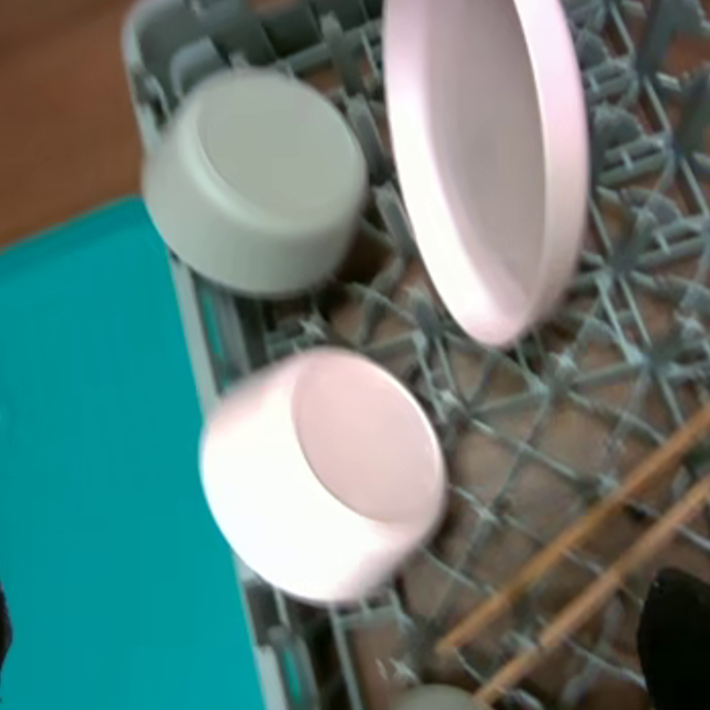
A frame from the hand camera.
the white bowl @ x=262, y=176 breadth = 106 millimetres
the chopsticks @ x=676, y=521 ↔ the white bowl @ x=262, y=176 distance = 261 millimetres
depth of the pink plate @ x=492, y=160 = 301 millimetres
the white bowl @ x=262, y=176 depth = 317 millimetres
